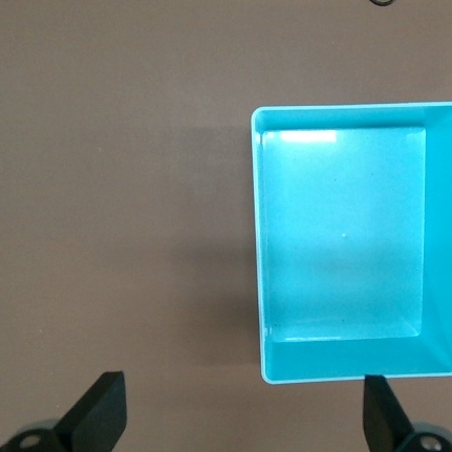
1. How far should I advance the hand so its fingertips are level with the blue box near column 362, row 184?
15.7 in
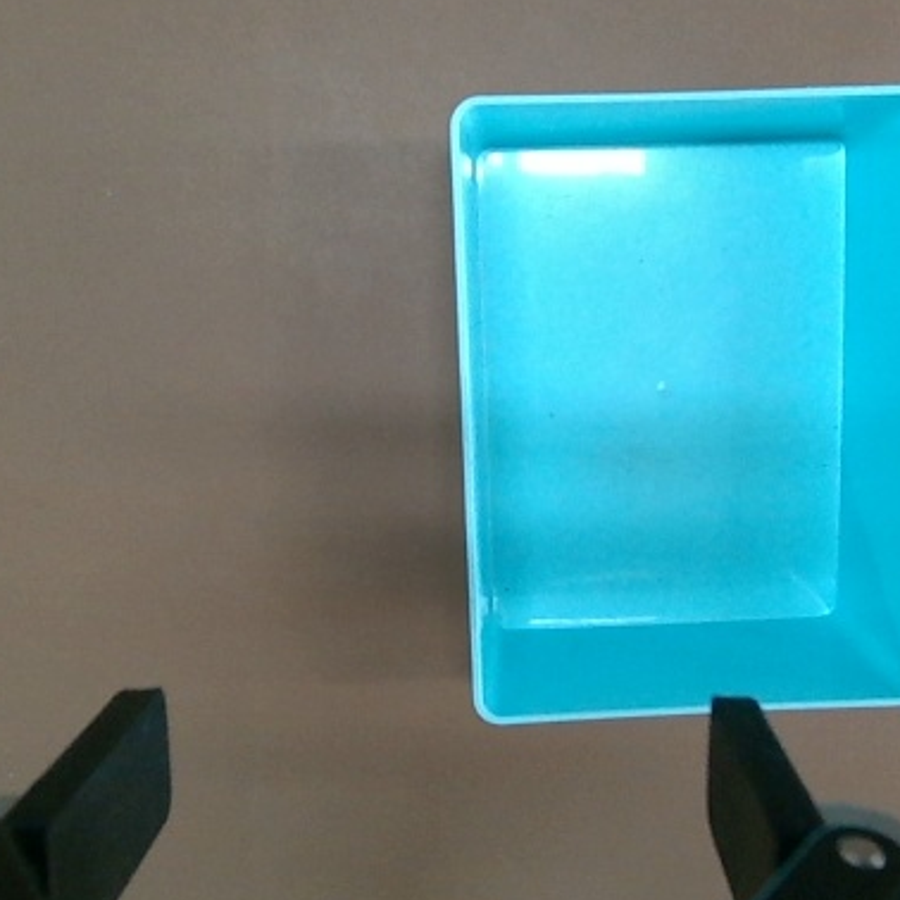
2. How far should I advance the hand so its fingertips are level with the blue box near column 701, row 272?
15.8 in
